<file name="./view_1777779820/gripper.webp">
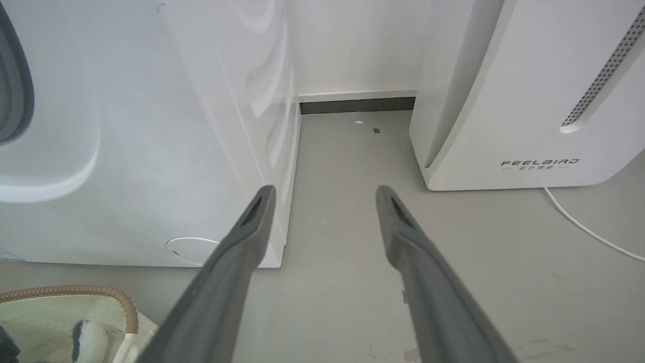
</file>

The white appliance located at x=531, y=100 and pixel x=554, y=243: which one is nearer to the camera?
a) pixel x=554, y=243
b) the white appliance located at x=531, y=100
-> b
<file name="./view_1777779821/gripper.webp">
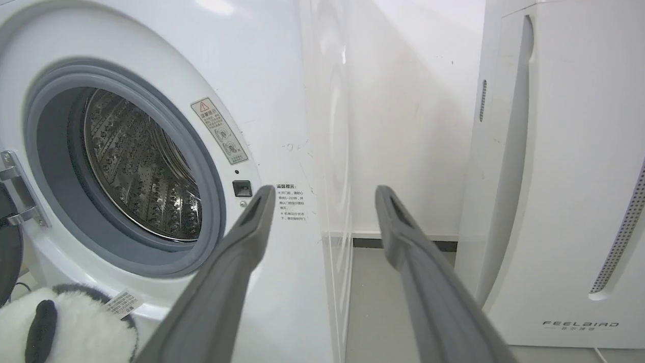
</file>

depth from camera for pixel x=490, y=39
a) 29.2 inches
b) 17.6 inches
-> b
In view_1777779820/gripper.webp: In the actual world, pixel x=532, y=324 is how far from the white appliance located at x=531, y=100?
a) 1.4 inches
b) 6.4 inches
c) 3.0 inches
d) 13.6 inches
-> d
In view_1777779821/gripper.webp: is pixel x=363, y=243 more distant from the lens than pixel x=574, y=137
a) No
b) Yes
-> b
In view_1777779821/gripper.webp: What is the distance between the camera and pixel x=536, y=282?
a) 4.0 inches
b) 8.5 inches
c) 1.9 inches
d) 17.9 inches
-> d
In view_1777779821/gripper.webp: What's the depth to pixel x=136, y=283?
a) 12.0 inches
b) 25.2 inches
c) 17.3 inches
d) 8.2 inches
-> c
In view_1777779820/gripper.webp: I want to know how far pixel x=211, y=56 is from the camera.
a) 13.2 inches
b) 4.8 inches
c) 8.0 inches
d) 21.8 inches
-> c
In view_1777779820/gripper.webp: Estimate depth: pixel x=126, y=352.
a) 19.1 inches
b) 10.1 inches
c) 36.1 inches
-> b
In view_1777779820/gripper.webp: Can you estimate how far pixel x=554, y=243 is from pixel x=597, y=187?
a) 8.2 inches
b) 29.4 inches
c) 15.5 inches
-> a
